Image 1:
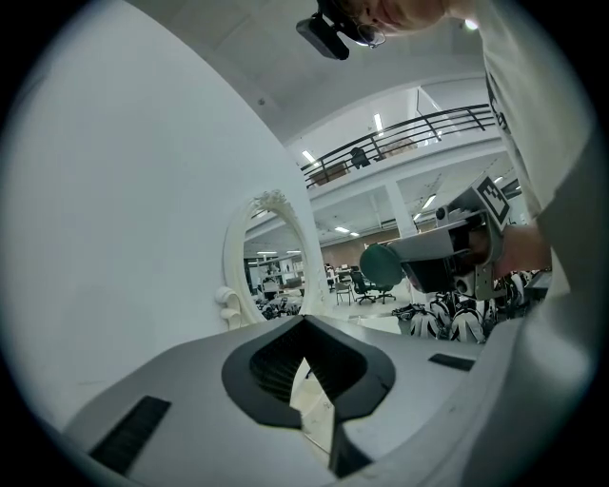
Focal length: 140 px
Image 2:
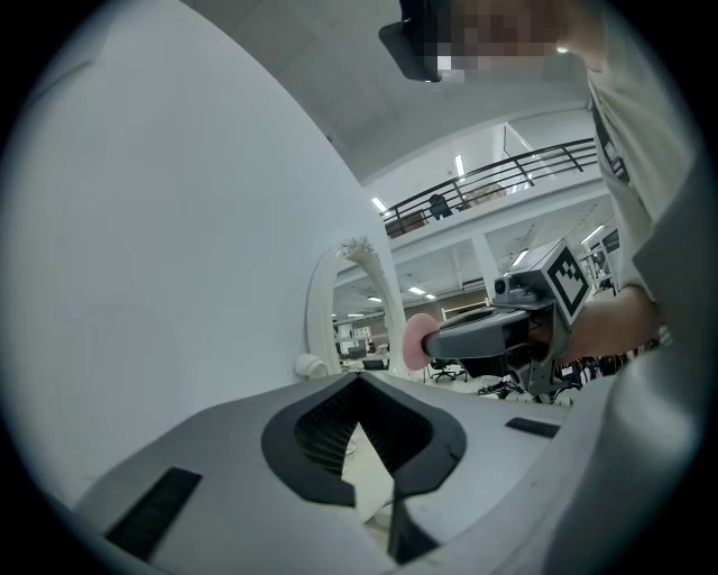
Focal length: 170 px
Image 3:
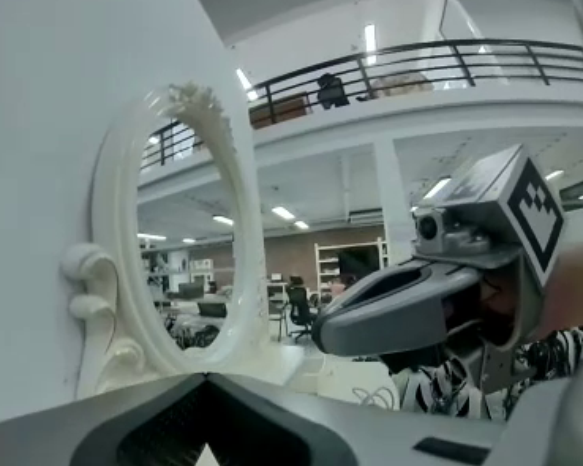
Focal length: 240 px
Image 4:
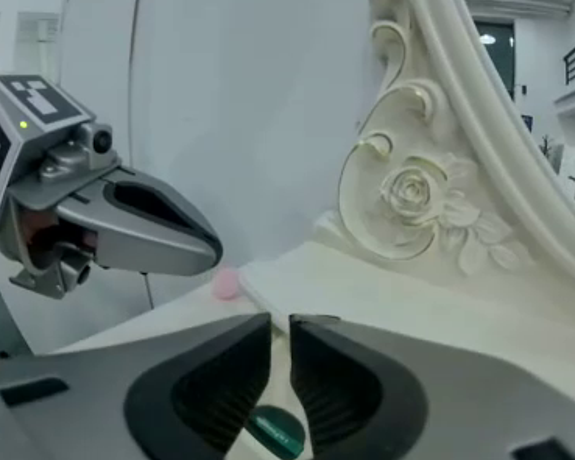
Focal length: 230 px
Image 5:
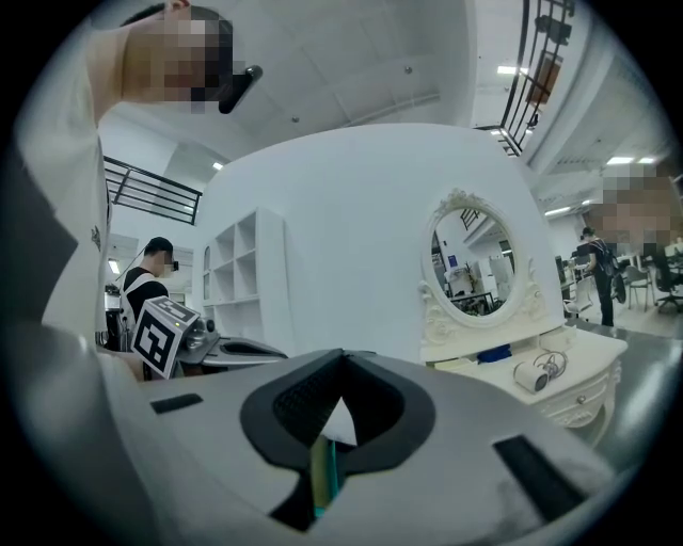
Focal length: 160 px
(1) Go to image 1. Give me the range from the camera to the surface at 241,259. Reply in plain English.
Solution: The camera is 45.3cm from the surface at 241,259.
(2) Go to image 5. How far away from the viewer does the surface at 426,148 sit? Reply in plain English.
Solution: The camera is 86.0cm from the surface at 426,148.
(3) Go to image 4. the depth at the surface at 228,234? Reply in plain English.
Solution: It's 49.1cm away.
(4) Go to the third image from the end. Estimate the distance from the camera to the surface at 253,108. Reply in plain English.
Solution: I'd estimate 333.7cm.
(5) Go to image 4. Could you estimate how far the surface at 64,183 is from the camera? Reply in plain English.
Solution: 11.3cm from the camera.
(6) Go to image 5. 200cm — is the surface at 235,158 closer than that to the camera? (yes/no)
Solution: No
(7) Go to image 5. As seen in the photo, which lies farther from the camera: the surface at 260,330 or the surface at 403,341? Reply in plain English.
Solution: It's the surface at 260,330.
